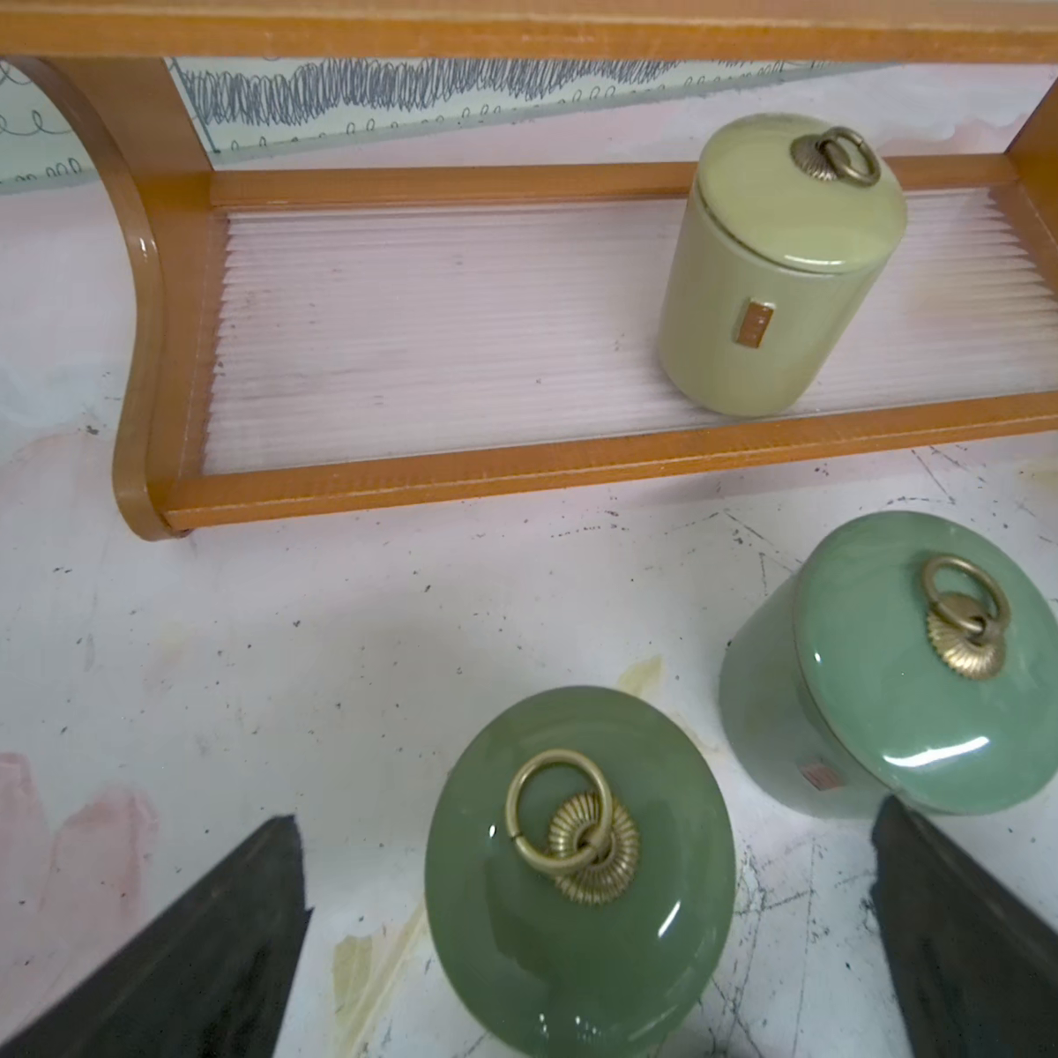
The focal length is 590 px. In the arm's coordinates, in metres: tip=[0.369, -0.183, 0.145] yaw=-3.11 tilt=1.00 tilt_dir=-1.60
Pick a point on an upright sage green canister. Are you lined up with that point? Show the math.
Upright sage green canister: pixel (578, 915)
Where the gripper would land, going straight down: (577, 858)
Error right in the image ~ 0.002 m
Error up in the image ~ -0.010 m
Image right, in the arm's axes = (cos(yaw), sin(yaw)) = (cos(-3.11), sin(-3.11)) = (-1.000, -0.032)
Image up, in the arm's axes = (-sin(yaw), cos(yaw)) = (0.032, -1.000)
Move = error right * image right + error up * image up = 0.002 * (-1.000, -0.032) + (-0.010) * (0.032, -1.000) = (-0.002, 0.010) m
Goal = tip + move = (0.369, -0.183) + (-0.002, 0.010) = (0.367, -0.173) m
Length of the move = sqrt((-0.002)**2 + 0.010**2) = 0.010 m
Lined up (within 0.02 m)? 0.010 < 0.02, so yes
